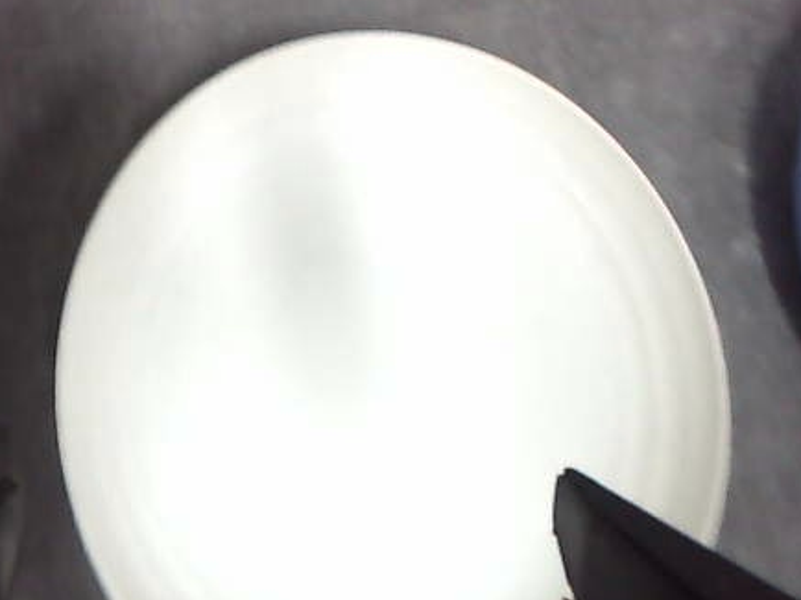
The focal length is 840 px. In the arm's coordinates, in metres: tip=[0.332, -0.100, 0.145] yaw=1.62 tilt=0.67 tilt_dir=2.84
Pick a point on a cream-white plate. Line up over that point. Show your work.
Cream-white plate: pixel (390, 388)
Spot straight below the gripper: (189, 510)
Error right in the picture: about 0.063 m
Error up in the picture: about 0.036 m
Picture right, in the arm's axes = (cos(yaw), sin(yaw)) = (cos(1.62), sin(1.62)) = (-0.049, 0.999)
Picture up, in the arm's axes = (-sin(yaw), cos(yaw)) = (-0.999, -0.049)
Move = error right * picture right + error up * picture up = 0.063 * (-0.049, 0.999) + 0.036 * (-0.999, -0.049) = (-0.039, 0.061) m
Target = tip + move = (0.332, -0.100) + (-0.039, 0.061) = (0.293, -0.039) m
Distance to move = sqrt((-0.039)^2 + 0.061^2) = 0.072 m
Already lined up (within 0.02 m)? 0.072 >= 0.02, so no
